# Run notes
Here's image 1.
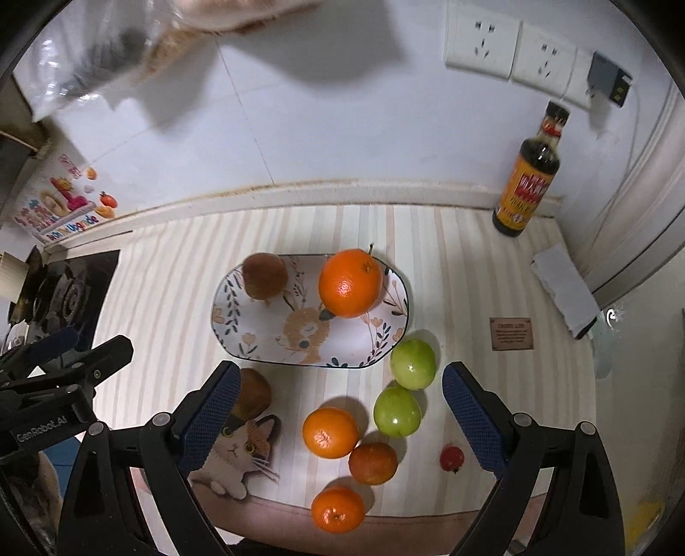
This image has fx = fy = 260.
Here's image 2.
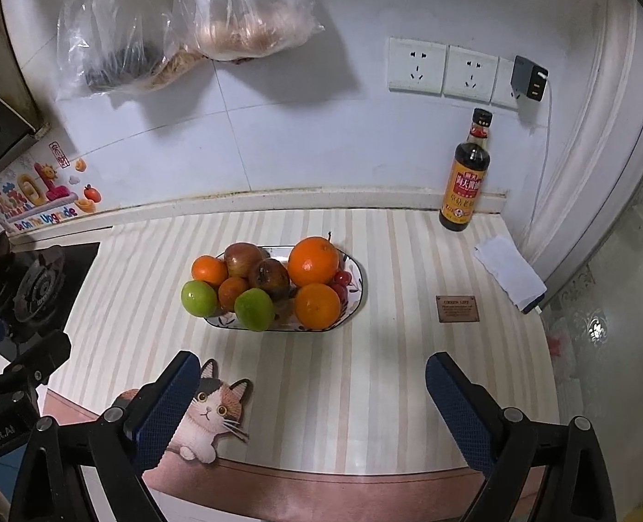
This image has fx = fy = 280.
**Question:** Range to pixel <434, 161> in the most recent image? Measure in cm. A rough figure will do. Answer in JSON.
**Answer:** {"result_cm": 48}

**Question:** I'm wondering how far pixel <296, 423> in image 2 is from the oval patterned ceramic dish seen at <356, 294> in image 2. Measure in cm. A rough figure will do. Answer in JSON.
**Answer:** {"result_cm": 21}

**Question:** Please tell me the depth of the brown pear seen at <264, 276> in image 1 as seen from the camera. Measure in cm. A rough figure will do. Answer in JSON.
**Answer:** {"result_cm": 34}

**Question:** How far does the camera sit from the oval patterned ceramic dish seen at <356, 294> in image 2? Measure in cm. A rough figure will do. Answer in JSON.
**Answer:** {"result_cm": 43}

